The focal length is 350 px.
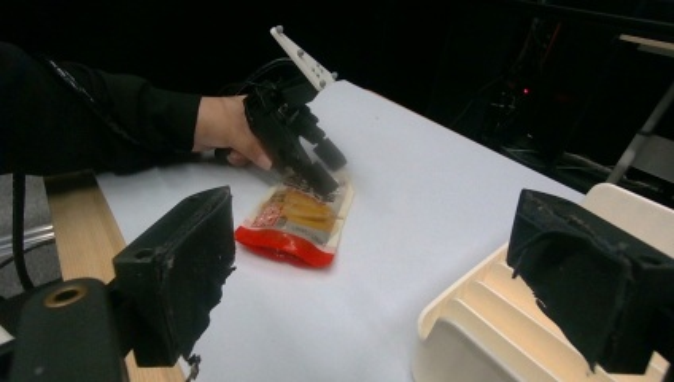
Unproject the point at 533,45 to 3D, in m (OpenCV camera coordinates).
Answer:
(0.950, -0.700, 1.655)

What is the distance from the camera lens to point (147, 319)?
0.064 metres

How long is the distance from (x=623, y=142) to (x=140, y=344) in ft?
6.717

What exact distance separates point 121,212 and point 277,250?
170 mm

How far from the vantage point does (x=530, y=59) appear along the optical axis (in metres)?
1.692

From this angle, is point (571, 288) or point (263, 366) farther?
point (263, 366)

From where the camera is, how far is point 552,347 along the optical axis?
198 millimetres

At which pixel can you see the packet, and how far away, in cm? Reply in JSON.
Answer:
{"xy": [298, 215], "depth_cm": 33.4}

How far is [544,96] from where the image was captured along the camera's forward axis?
1.799 m

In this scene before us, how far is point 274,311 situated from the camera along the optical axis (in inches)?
10.59

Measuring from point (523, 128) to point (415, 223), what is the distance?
1.851 m

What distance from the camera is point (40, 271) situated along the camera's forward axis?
1078 millimetres

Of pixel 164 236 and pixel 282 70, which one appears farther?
pixel 282 70

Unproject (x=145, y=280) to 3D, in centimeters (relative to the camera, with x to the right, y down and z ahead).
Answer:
(-3.4, 1.6, 6.1)

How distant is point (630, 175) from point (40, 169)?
6.273 feet

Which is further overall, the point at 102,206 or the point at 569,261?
the point at 102,206

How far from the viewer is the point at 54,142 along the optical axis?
321 millimetres

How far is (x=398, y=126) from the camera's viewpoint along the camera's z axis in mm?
581
